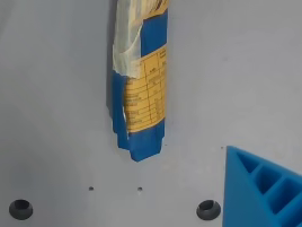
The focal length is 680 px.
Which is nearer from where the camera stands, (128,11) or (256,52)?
(128,11)

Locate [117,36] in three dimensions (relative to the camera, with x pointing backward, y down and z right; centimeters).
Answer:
(-43.4, -4.8, -2.1)

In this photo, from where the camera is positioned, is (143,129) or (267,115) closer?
(143,129)

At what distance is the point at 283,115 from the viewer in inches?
19.38

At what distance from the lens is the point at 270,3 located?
1.512 feet

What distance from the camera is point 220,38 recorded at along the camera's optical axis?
1.530 feet

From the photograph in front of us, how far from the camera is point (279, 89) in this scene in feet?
1.59

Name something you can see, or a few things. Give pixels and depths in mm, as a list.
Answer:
- blue bag (143, 36): 430 mm

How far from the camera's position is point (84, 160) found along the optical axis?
0.49 metres

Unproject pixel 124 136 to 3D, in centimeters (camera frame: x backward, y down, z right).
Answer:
(-44.8, 1.5, -1.7)

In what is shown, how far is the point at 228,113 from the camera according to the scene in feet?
1.60

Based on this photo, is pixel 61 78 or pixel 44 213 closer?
pixel 61 78

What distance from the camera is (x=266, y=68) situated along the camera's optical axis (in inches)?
18.80

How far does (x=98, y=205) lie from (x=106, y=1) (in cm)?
15.1

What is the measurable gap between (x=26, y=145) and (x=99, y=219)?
8.2 cm

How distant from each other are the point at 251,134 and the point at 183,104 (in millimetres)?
56

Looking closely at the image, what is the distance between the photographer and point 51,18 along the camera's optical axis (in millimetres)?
449
